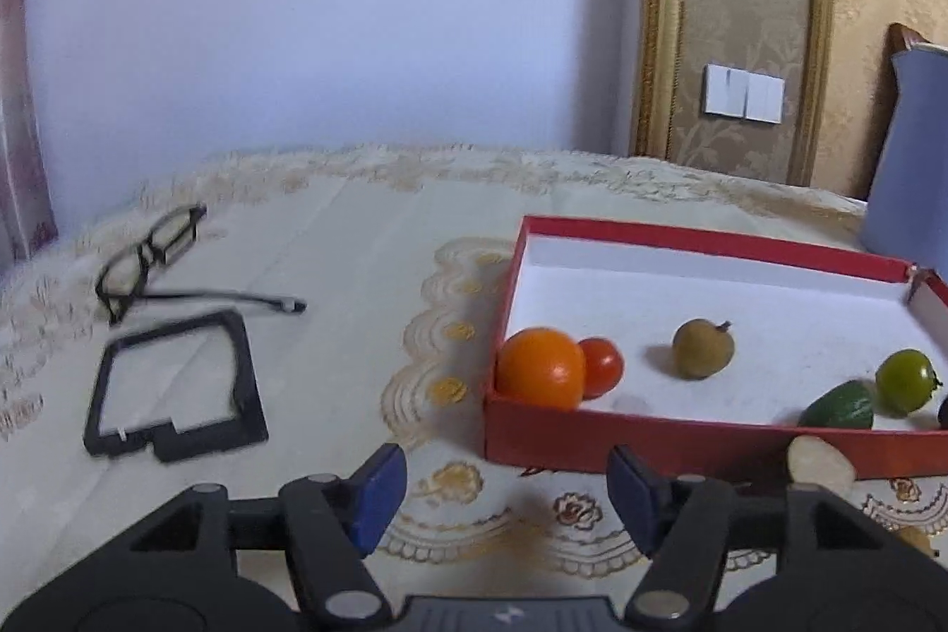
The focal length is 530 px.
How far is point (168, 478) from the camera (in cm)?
17.3
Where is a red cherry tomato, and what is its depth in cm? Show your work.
Pixel: (603, 359)
Edge pixels: (599, 337), (605, 392)
Size in the image = sqrt((605 - 599)^2 + (392 - 337)^2) = 55 px
Real size ≈ 2.4 cm
Depth = focal length * real size / size in the image = 530 * 2.4 / 55 = 23.1 cm
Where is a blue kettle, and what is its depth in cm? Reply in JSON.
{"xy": [937, 197], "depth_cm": 35.6}
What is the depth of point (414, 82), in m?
0.831
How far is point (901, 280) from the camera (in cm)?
32.0
